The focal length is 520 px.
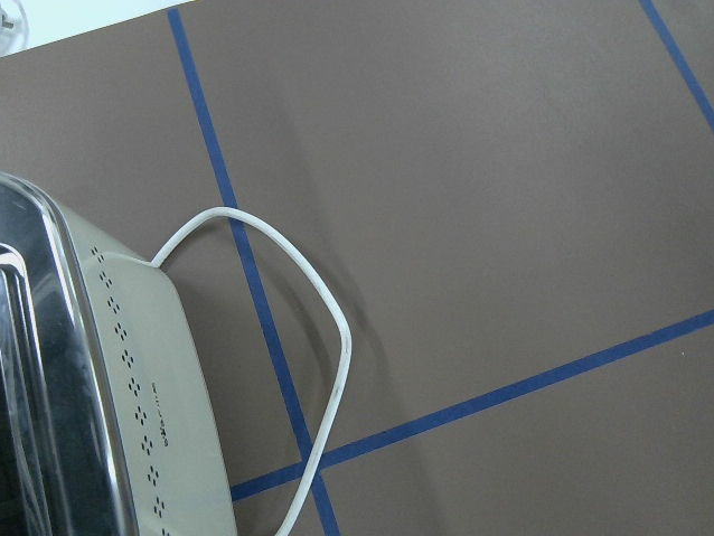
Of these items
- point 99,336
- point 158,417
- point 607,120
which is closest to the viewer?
point 99,336

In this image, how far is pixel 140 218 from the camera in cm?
41.2

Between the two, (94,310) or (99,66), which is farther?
(99,66)

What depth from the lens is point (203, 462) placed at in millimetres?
303

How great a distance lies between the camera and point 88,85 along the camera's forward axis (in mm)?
439

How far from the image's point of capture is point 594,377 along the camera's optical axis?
386mm

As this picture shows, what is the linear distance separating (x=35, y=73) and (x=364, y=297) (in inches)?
13.40

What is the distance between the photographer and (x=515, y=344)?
392mm

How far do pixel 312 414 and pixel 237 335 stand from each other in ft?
0.267

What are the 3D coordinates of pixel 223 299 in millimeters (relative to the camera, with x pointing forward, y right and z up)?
(397, -102, -24)

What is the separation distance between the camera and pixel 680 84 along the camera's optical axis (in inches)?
17.51

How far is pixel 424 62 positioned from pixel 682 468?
37.4 centimetres

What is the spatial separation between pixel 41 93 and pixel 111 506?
1.251 feet

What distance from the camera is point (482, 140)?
16.95 inches

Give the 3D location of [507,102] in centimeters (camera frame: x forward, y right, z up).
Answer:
(43.9, 12.7, 14.0)

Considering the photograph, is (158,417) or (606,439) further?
(606,439)

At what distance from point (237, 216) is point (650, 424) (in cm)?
34.3

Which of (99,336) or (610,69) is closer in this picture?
(99,336)

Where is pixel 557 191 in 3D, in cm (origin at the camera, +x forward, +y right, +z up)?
(42.1, 16.2, 6.2)

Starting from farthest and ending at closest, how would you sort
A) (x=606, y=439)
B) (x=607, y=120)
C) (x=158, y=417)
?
(x=607, y=120) → (x=606, y=439) → (x=158, y=417)

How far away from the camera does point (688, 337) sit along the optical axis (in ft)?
1.292

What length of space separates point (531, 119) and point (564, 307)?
0.160 meters

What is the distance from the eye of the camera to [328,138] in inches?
16.93
